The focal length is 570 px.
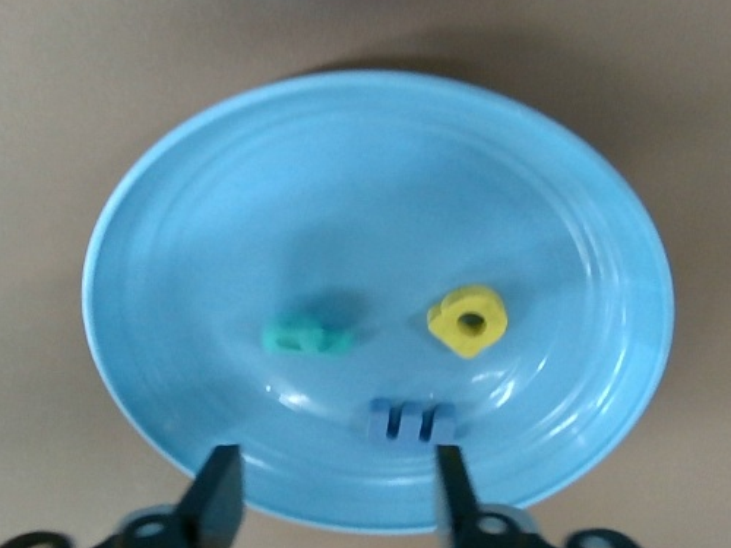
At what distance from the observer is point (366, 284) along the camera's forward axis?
7.88 inches

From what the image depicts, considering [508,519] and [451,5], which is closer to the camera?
[508,519]

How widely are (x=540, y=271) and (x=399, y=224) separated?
0.05m

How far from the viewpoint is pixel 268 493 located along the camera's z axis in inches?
9.50

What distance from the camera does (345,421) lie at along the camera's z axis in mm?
235

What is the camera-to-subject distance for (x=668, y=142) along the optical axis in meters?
0.17

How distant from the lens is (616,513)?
27.3 centimetres

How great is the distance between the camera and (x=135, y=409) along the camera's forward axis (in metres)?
0.21

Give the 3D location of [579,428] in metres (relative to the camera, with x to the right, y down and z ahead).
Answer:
(0.081, 0.059, 0.215)

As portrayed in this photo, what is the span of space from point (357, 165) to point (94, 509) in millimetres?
232

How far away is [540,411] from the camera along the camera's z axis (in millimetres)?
221

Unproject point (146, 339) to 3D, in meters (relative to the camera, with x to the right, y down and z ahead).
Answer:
(-0.079, 0.024, 0.207)

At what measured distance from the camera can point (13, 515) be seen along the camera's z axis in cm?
29.4

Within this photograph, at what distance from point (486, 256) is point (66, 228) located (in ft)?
0.48

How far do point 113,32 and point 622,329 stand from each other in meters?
0.19

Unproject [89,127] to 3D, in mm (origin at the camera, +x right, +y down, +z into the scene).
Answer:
(-88, -47, 180)

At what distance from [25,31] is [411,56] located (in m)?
0.11

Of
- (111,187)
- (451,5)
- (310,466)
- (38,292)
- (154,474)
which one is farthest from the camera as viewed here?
(154,474)

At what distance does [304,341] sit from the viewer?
0.21 m

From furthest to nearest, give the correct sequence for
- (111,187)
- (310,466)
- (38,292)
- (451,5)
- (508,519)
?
1. (310,466)
2. (38,292)
3. (111,187)
4. (451,5)
5. (508,519)

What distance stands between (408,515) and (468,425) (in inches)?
1.92

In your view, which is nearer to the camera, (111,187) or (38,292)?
(111,187)
